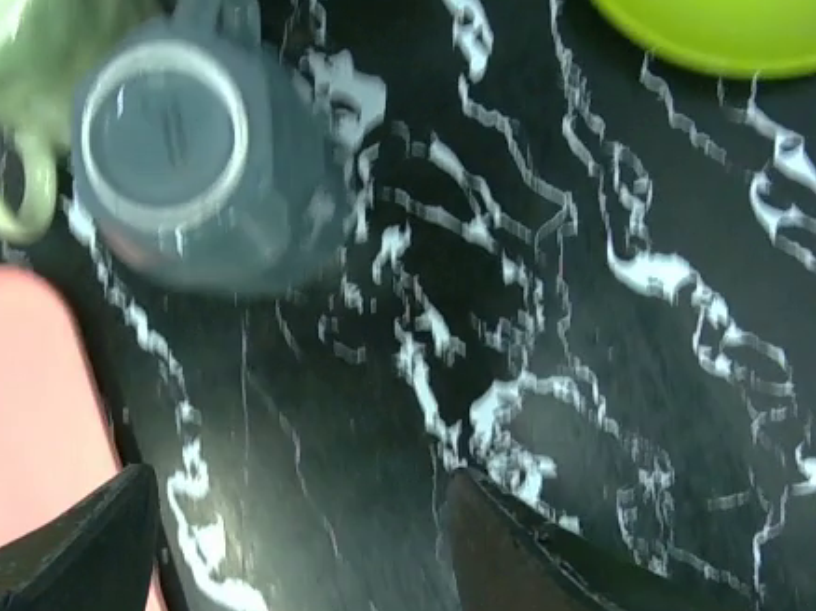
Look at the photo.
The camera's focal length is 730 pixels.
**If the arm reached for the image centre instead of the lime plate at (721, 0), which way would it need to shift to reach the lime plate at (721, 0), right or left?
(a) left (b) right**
b

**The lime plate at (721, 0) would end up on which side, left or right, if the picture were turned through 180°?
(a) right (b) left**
b

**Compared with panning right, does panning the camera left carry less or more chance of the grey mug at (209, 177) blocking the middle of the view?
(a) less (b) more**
b

